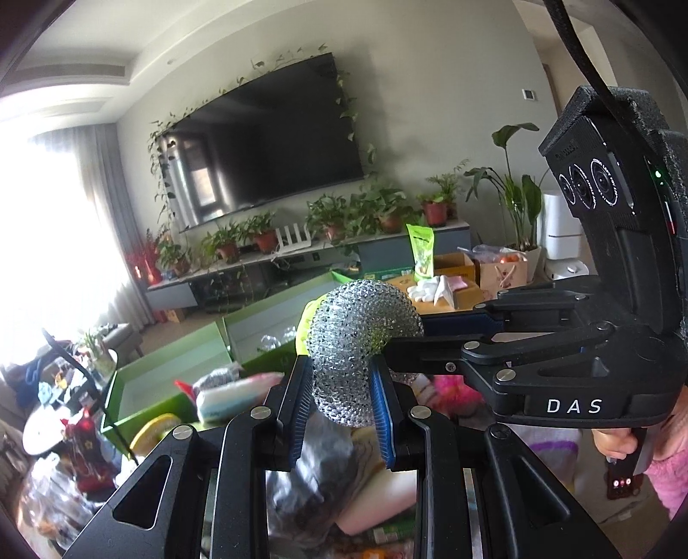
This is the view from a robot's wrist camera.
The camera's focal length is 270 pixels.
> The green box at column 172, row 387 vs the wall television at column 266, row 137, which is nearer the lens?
The green box.
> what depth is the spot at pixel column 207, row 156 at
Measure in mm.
Approximately 1620 mm.
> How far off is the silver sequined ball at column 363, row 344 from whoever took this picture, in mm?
Approximately 115 mm.
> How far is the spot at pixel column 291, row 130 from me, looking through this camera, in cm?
Approximately 144.2 cm.
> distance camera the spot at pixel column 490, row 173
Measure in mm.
Approximately 1338 mm.
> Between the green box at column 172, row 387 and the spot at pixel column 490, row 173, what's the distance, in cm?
Approximately 182.2 cm.
